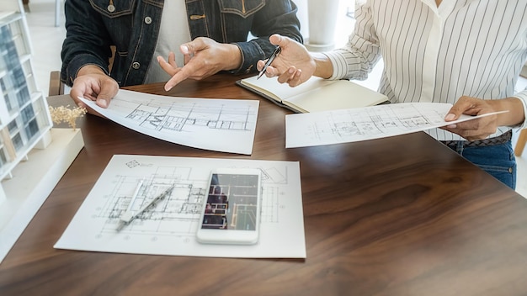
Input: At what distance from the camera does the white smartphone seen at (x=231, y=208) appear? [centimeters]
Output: About 93.0 centimeters
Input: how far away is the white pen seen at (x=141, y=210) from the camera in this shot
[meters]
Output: About 0.928 meters
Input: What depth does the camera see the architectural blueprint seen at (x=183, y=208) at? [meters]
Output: About 0.938 meters
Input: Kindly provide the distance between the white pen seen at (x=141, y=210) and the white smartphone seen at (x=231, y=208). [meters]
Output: About 0.146 meters
